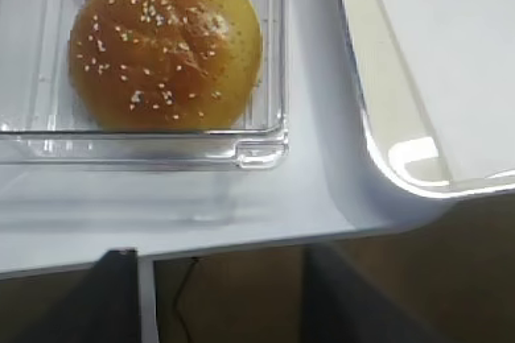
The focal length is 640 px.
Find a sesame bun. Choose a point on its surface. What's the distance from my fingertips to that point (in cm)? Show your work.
Where the fingertips would meet: at (217, 317), depth ≈ 12.1 cm
Sesame bun: at (167, 40), depth ≈ 28.4 cm
Ahead = object depth - fingertip depth = 28.4 - 12.1 = 16.3 cm
Right of the fingertips ≈ -2.1 cm
Down from the fingertips ≈ -8.4 cm
Straight-line distance = √(ahead² + right² + down²) = √(16.3² + (-2.1)² + (-8.4)²) = 18.5 cm
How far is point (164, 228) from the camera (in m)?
0.304
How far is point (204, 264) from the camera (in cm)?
110.3
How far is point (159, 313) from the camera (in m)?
1.089
